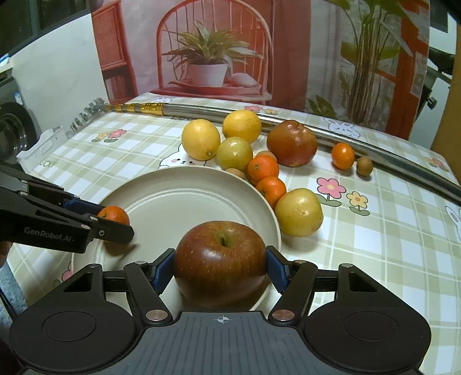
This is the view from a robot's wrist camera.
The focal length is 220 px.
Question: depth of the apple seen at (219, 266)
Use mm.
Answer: It's about 111 millimeters away.

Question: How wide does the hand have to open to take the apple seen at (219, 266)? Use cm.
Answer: It's about 5.5 centimeters across.

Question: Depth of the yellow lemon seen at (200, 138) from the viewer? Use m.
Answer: Maybe 0.276 meters.

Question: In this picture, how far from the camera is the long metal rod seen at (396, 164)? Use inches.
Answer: Around 10.1 inches.

